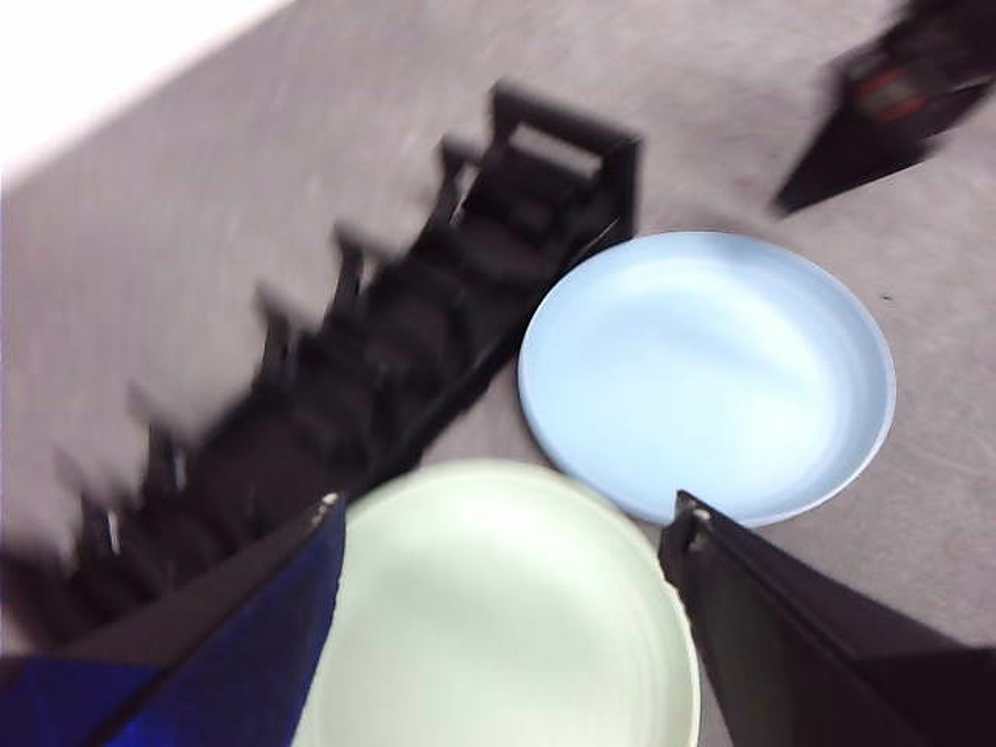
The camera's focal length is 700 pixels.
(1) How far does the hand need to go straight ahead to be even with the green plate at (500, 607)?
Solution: approx. 17.7 cm
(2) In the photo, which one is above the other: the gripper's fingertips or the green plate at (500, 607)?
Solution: the gripper's fingertips
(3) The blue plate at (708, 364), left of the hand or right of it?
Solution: right
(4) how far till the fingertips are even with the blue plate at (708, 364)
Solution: approx. 28.2 cm
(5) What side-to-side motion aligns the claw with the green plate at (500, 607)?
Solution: left: 0.5 cm
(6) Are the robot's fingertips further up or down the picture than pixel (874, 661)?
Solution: up
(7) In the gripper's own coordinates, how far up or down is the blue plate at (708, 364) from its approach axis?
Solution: down: 7.1 cm
